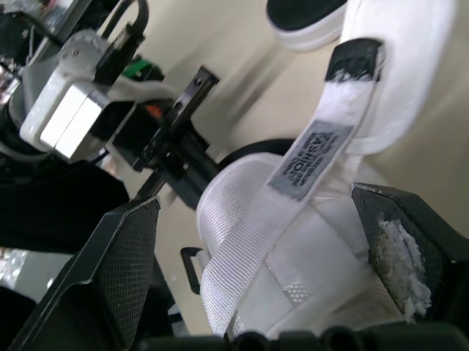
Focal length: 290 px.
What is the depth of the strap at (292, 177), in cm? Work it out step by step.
Physical size ≈ 12.7 cm
Edges: (208, 320), (374, 40)
Apparent size = √((374 - 208)² + (320 - 40)²) = 326 px
Distance from the camera = focal length · physical size / apparent size = 290 · 12.7 / 326 = 11.3 cm
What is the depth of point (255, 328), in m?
0.089
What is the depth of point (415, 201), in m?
0.073
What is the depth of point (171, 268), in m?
0.226
